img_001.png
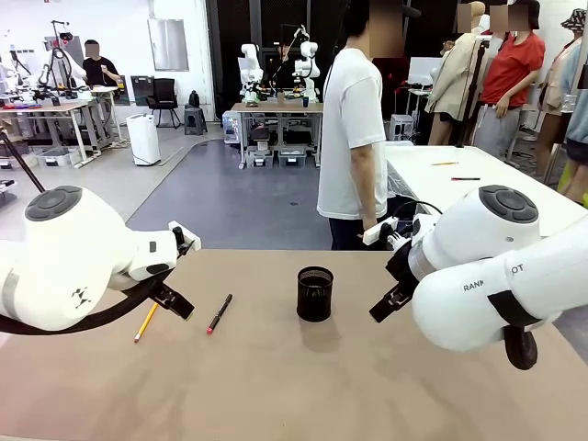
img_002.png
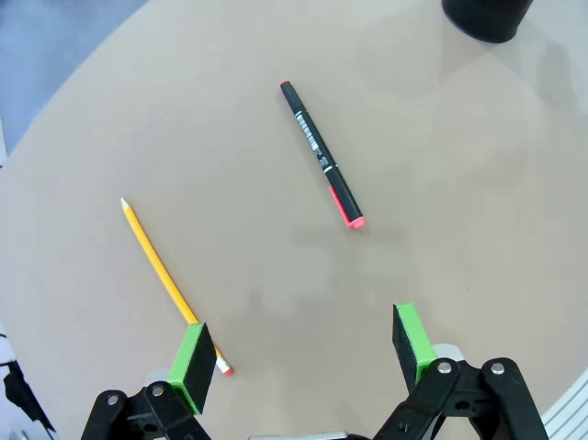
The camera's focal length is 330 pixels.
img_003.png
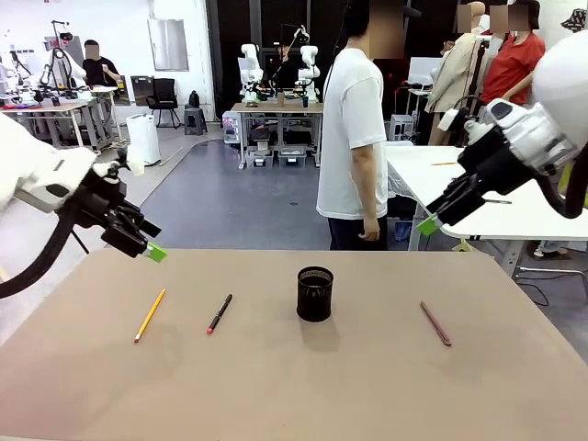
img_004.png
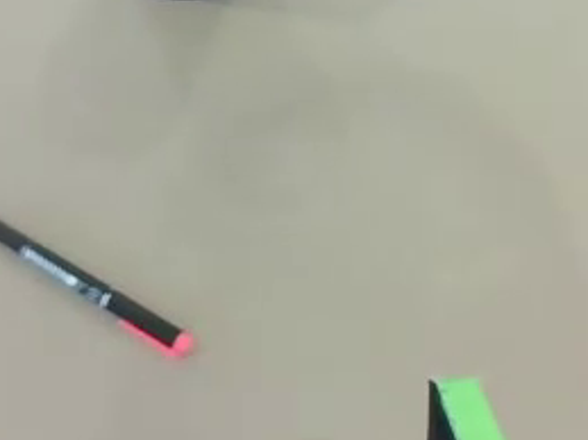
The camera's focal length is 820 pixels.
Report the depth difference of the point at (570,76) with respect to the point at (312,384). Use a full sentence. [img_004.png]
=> The front-to-back separation from the point at (312,384) back to the point at (570,76) is 6.3 cm.
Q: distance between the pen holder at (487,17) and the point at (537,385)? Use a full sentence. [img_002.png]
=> The real-world distance between the pen holder at (487,17) and the point at (537,385) is approximately 31.7 cm.
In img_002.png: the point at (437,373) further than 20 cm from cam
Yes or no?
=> no
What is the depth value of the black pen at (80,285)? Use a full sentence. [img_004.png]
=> The camera sees the black pen at (80,285) at a depth of 41.3 cm.
